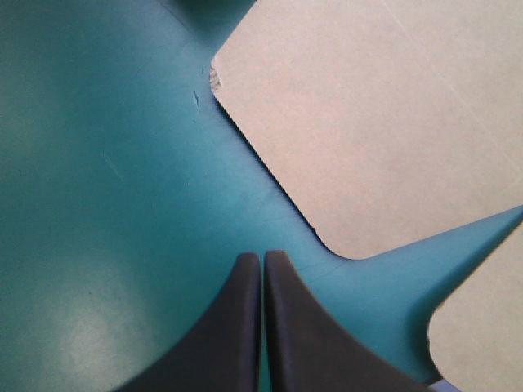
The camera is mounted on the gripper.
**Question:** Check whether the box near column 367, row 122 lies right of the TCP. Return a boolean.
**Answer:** true

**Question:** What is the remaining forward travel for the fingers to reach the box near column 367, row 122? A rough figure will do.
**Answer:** 4 inches

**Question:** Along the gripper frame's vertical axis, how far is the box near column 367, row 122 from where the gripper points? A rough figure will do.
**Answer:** up: 1 inch

